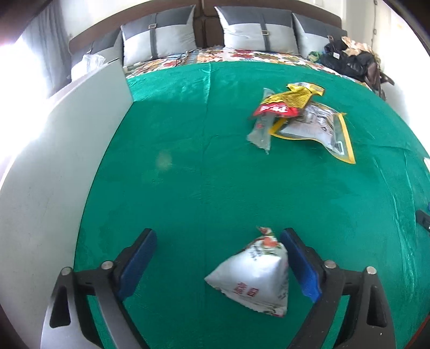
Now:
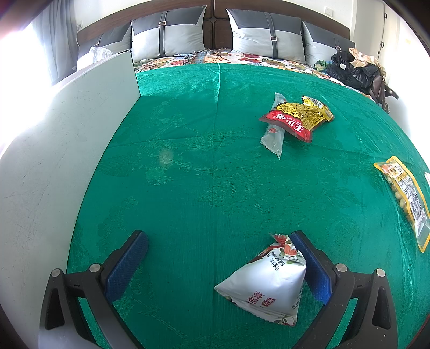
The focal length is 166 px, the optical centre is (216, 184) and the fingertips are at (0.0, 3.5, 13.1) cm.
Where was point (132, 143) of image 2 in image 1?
[126, 149]
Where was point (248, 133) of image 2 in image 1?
[236, 130]
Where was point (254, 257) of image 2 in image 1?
[240, 250]
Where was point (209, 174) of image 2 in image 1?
[199, 173]
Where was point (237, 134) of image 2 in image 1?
[226, 133]
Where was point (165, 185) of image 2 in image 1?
[158, 186]
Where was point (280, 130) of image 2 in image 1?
[267, 125]
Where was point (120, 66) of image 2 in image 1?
[110, 76]
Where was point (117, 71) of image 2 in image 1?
[107, 81]
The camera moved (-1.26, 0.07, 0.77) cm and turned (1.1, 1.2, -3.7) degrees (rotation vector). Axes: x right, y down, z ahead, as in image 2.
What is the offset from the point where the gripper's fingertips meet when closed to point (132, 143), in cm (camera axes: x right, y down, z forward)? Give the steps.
In image 1: (126, 149)
Lens distortion: too large to triangulate
Depth ≈ 17.5 cm
Right of the camera ≈ -10.1 cm
Down from the camera ≈ -5.0 cm
From the fingertips = (right, down, depth) - fingertips = (-10.1, -5.0, 17.5) - (0.0, 3.5, 13.1) = (-10.1, -8.5, 4.4) cm
Would closing now pinch that exact spot? no
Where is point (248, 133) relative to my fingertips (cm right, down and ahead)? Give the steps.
In image 1: (236, 130)
Lens distortion: small
Corrected for the turn = (236, 130) rotated by (-1.1, -1.2, 3.7) degrees = (236, 135)
Parallax in x = 236 - 248 = -12 px
Pixels from centre = 236 - 216 = 20 px
Depth = (focal length × move right - pixels from centre × move ahead) / parallax = (166 × (-1.26) - 20 × 0.77) / (-12) = (-209.16 - 15.4) / (-12) = -224.56 / (-12) = 18.7 cm
Right of the camera ≈ 3.7 cm
Down from the camera ≈ -6.1 cm
From the fingertips = (right, down, depth) - fingertips = (3.7, -6.1, 18.7) - (0.0, 3.5, 13.1) = (3.7, -9.6, 5.6) cm
Would closing now pinch that exact spot? no
